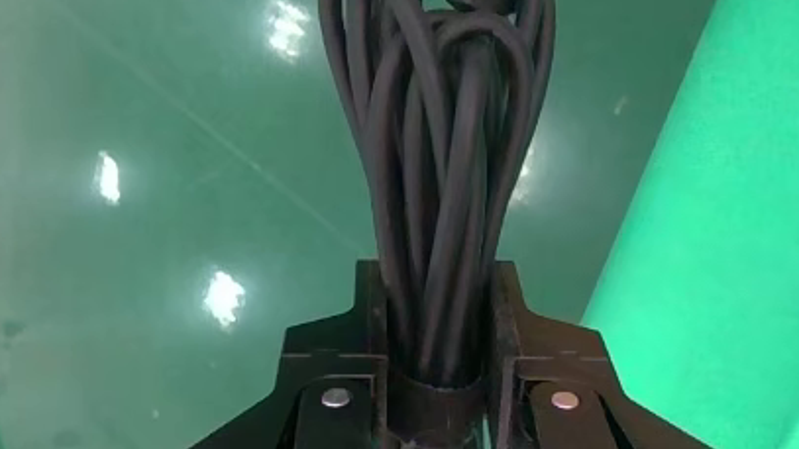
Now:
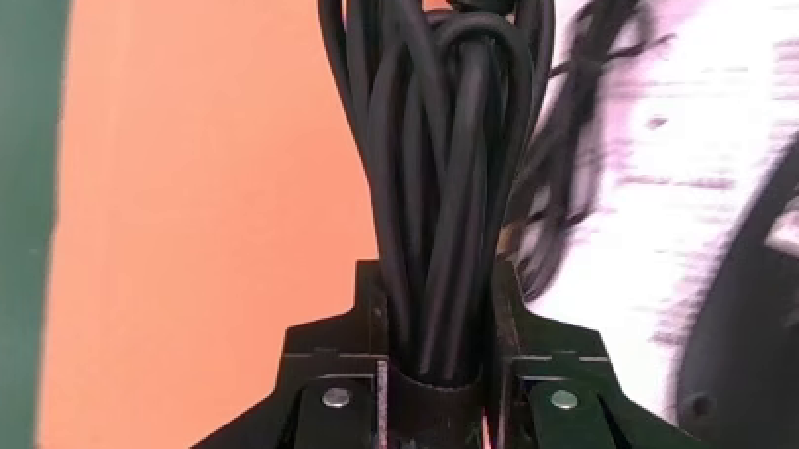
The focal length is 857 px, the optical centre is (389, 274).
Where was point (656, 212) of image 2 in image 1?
out of view
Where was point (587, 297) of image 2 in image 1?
out of view
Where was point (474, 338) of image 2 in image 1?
on the gripper
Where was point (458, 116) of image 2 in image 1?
moved
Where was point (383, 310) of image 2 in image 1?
on the gripper
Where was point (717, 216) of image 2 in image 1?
out of view
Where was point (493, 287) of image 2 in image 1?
on the gripper
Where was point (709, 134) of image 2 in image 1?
out of view
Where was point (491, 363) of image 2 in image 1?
on the gripper
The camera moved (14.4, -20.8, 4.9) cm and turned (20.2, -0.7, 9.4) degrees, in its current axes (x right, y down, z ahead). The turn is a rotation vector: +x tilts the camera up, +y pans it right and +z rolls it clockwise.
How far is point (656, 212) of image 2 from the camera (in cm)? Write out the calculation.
Same point in image 1: out of view, so can't triangulate
Depth by eye ≈ 25.5 cm
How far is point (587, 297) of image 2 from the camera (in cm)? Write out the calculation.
Same point in image 1: out of view, so can't triangulate
Depth by eye ≈ 27.3 cm
